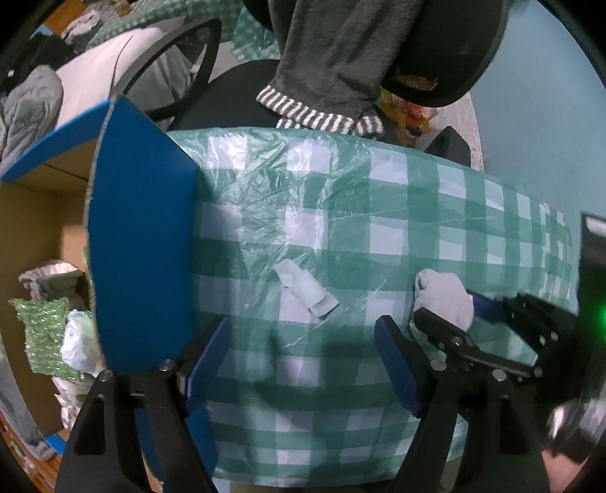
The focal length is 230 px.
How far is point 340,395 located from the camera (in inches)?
7.18

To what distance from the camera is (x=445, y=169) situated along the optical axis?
0.183 meters

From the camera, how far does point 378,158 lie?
18.1 cm

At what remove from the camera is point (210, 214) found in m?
0.176

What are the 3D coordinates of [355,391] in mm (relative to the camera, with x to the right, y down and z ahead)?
(49, 124, 183)

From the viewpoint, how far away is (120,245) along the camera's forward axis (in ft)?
0.272

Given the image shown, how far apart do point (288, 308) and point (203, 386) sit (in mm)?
107

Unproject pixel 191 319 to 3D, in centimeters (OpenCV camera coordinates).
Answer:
(-9.0, 5.2, 17.0)

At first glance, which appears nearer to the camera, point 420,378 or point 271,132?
point 420,378

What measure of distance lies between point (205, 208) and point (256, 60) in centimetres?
48.3

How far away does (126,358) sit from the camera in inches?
3.12

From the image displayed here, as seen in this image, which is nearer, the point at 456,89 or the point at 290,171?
the point at 290,171

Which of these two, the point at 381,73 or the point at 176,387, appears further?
the point at 381,73

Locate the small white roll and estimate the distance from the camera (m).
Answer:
(305, 290), 0.166 m

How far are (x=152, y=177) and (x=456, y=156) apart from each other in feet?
1.152

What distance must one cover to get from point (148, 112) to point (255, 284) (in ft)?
1.494

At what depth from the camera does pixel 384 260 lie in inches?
7.19

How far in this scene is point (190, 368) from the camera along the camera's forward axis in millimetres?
73
